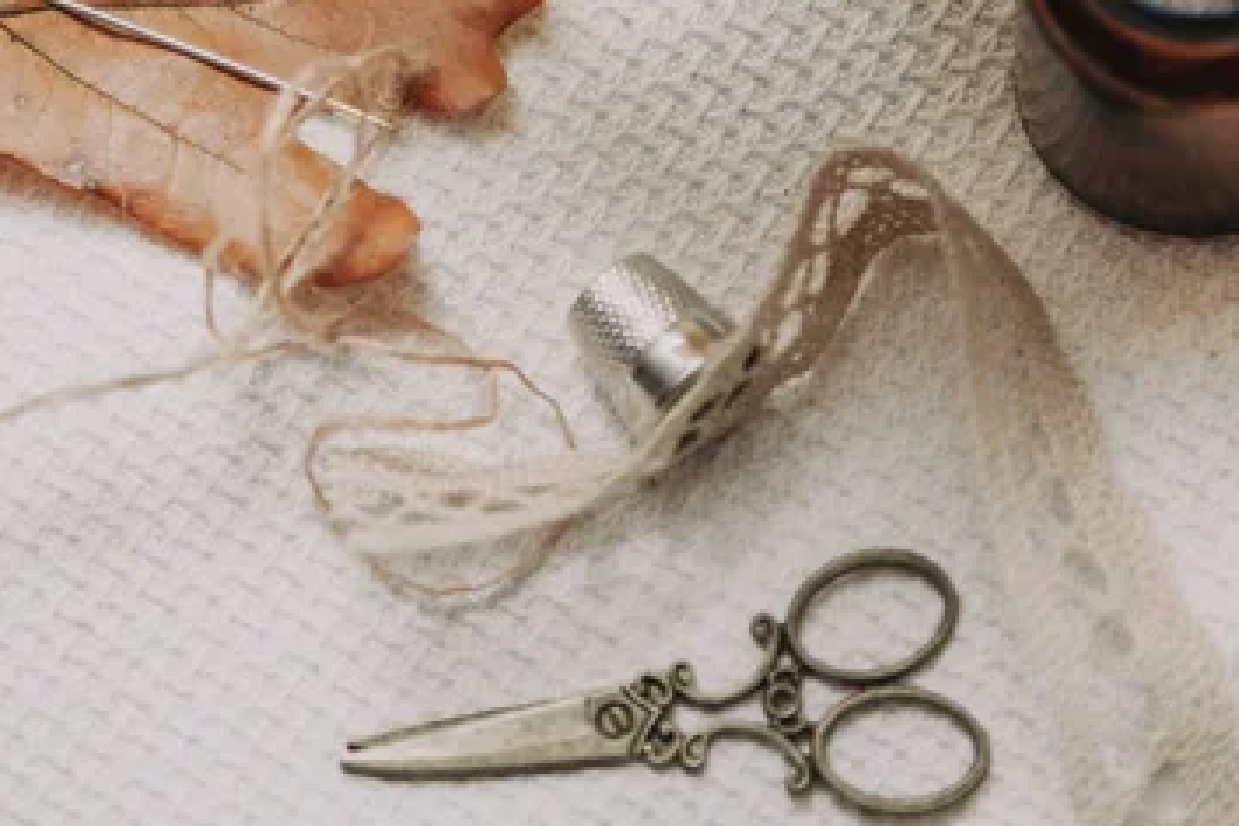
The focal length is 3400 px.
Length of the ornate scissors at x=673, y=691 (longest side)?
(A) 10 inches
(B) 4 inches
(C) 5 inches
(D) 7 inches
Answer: (B)
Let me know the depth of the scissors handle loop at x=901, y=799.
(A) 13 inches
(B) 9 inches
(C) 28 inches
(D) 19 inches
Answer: (D)
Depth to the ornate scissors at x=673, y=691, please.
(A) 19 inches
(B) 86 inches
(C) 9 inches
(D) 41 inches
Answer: (A)
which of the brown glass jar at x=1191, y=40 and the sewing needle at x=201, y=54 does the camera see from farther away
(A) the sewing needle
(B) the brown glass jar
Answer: (A)
